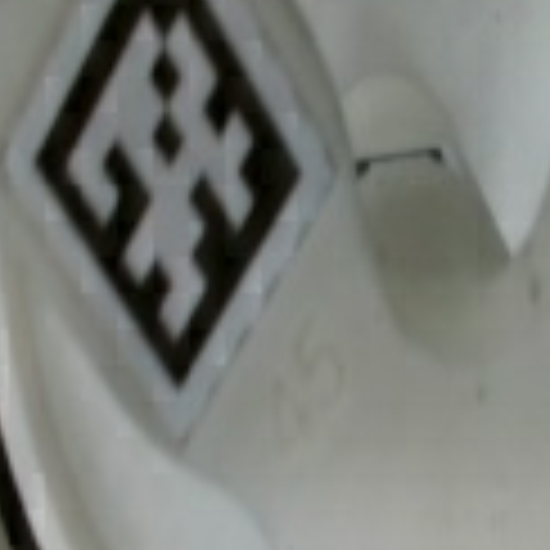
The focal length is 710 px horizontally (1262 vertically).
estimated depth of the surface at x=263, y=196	3.0 inches
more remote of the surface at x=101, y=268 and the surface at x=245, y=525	the surface at x=245, y=525
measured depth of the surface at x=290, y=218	3.0 inches
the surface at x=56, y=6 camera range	3.0 inches
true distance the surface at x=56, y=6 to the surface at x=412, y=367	1.7 inches
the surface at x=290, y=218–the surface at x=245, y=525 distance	5.4 inches
